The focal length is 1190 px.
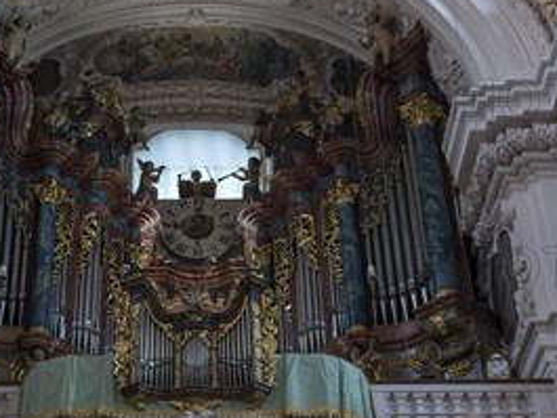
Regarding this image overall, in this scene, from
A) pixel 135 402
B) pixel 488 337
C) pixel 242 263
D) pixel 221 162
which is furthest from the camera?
pixel 221 162

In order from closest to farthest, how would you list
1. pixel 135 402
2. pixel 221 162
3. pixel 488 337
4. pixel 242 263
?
pixel 135 402
pixel 488 337
pixel 242 263
pixel 221 162

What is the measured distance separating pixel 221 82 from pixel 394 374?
668cm

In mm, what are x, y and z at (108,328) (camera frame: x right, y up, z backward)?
(-1956, -1376, -13613)

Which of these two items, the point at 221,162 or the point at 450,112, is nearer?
the point at 450,112

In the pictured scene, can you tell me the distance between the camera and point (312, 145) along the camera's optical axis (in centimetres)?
1557

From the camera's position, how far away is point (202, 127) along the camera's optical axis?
1755cm

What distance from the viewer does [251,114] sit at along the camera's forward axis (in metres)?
17.6

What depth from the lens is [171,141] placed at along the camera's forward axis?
57.6 ft

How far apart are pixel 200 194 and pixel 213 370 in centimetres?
656

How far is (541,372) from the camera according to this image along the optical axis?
10.9 meters

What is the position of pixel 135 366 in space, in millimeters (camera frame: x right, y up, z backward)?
(-1191, -1311, -9892)

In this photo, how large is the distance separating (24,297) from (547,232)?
577 centimetres

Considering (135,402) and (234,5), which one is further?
(234,5)

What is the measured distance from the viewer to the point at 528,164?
11.8 meters

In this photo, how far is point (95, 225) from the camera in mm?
14662

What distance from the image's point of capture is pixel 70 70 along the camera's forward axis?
16.6 m

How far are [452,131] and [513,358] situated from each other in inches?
98.4

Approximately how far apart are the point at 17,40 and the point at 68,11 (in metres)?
0.77

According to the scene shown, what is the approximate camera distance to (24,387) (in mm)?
10032

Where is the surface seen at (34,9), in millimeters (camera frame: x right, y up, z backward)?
(-3155, 2585, -15132)

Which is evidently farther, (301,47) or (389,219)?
(301,47)

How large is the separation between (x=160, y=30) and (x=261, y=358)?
7888 mm
